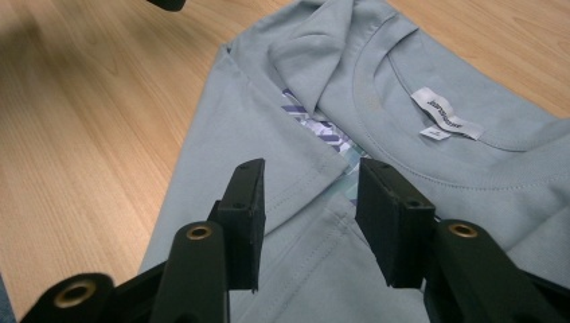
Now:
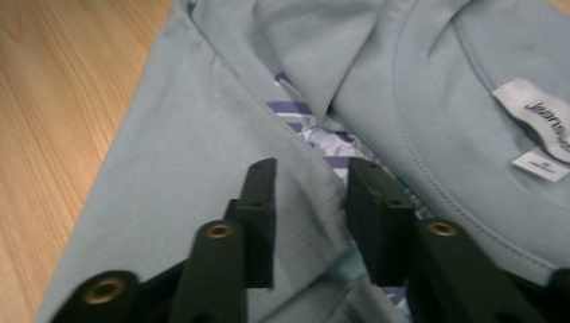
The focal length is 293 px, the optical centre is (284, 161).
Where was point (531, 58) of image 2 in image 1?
[432, 76]
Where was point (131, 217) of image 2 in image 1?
[201, 173]
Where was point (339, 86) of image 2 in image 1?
[321, 94]
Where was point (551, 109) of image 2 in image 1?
[438, 103]
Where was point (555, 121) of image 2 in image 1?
[440, 109]
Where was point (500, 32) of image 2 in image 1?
[414, 62]
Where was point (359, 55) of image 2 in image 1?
[332, 77]
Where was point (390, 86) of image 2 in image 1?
[351, 94]
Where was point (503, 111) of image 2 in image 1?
[416, 105]
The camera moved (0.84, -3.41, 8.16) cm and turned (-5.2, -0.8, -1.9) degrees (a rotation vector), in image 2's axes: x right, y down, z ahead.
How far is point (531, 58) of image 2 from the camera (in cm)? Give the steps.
Match in image 1: (432, 76)
Lens distortion: small
With the camera's turn undone = (432, 76) rotated by (5.2, 0.8, 1.9) degrees = (445, 51)
Disparity in x = 445 − 531 = -86 px
Pixels from centre = 445 − 284 = 161 px
Depth = (focal length × move right − pixels from centre × move ahead) / disparity = (293 × 0.84 − 161 × 8.16) / (-86) = (246.12 − 1313.76) / (-86) = -1067.64 / (-86) = 12.4 cm
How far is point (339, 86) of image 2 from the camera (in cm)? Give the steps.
Match in image 1: (321, 94)
Lens distortion: small
With the camera's turn undone = (321, 94) rotated by (5.2, 0.8, 1.9) degrees = (329, 67)
Disparity in y = 67 − 86 = -19 px
Pixels from centre = 67 − 161 = -94 px
Depth = (focal length × move down − pixels from centre × move ahead) / disparity = (293 × (-3.41) − (-94) × 8.16) / (-19) = (-999.13 − (-767.04)) / (-19) = -232.09 / (-19) = 12.2 cm
